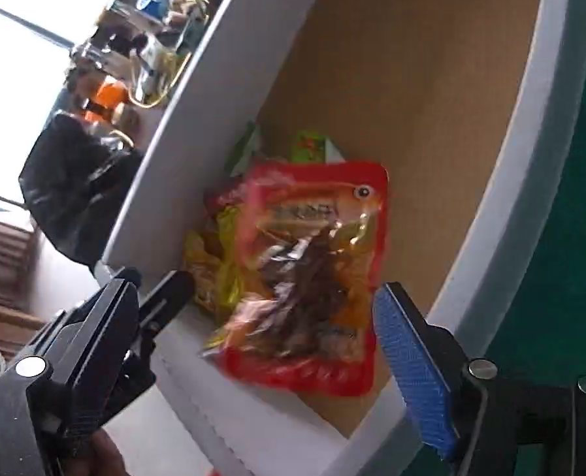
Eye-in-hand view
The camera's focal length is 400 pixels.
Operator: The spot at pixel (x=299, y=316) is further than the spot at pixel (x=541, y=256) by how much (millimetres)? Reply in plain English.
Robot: The spot at pixel (x=299, y=316) sits 81 mm further back.
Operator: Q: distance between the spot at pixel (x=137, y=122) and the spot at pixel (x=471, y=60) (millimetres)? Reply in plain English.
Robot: It's about 805 mm.
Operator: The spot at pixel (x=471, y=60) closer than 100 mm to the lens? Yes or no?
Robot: No
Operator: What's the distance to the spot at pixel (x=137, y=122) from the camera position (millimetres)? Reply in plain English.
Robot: It's about 874 mm away.
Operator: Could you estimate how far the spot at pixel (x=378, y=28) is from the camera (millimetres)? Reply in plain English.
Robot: The spot at pixel (x=378, y=28) sits about 329 mm away.
